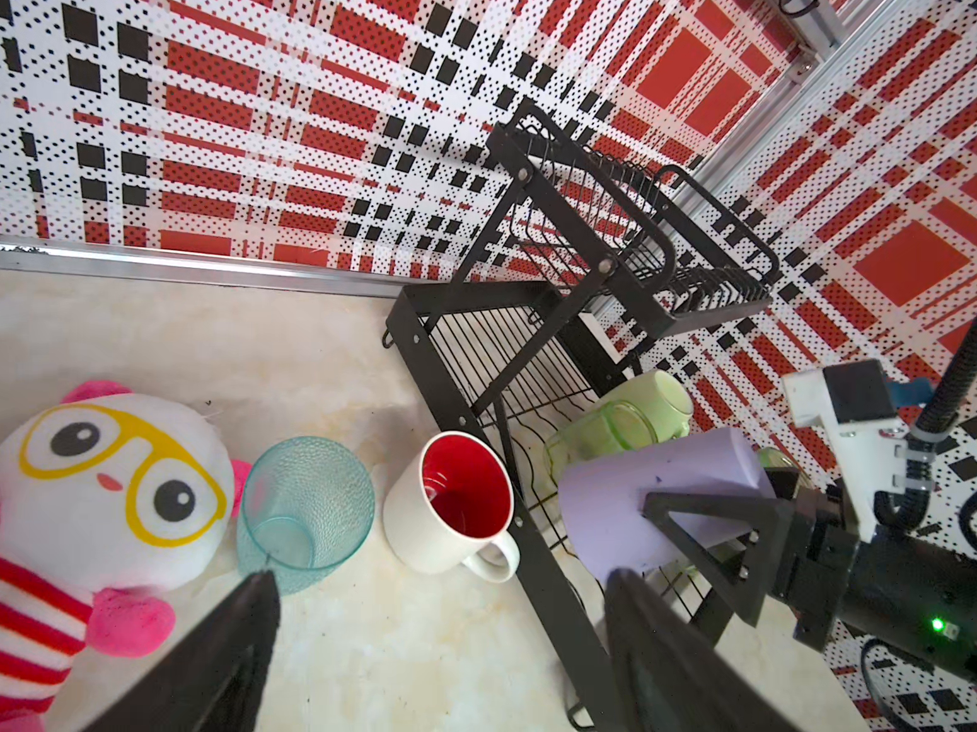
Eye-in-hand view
Measured from the camera, the black dish rack at pixel x=510, y=366 is 35.3 centimeters away.
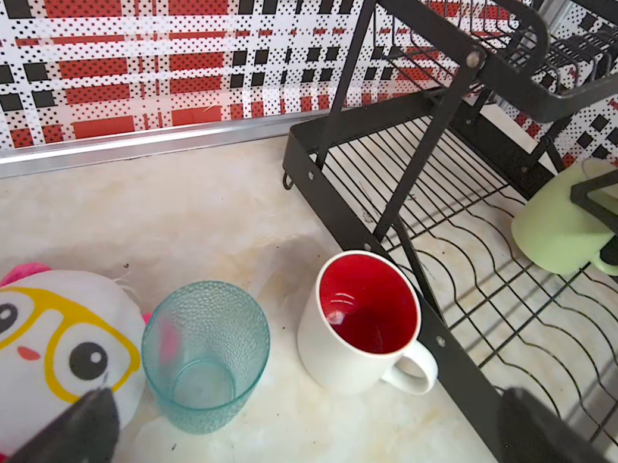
Measured from the camera, the teal tumbler is 30.9 centimeters away.
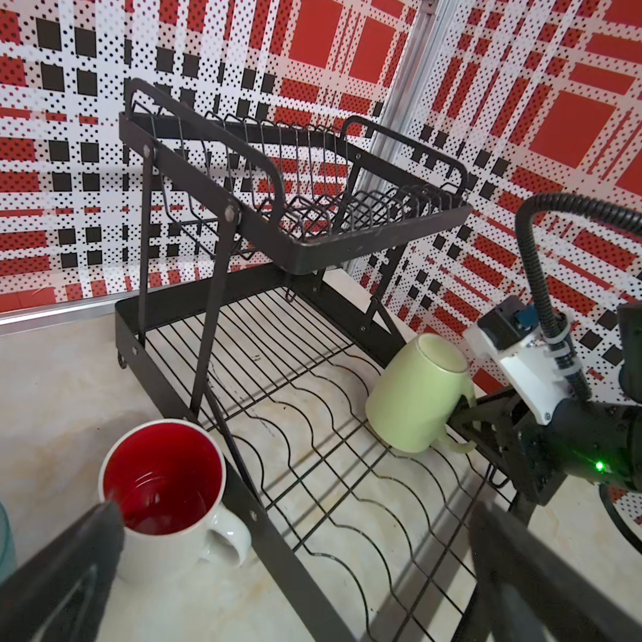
Measured from the camera, the dish rack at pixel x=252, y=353 is 47.8 centimeters away.
